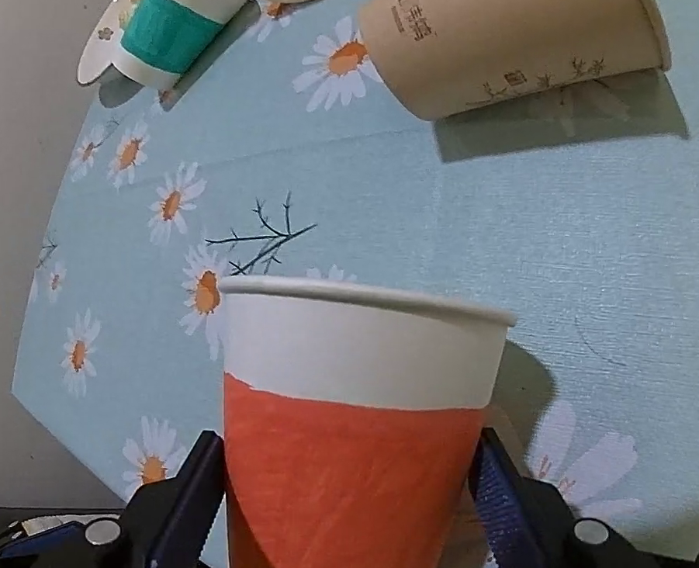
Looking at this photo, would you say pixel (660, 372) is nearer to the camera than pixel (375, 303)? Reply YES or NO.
NO
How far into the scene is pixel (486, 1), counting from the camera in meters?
0.114
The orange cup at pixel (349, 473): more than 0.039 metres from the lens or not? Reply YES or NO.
YES
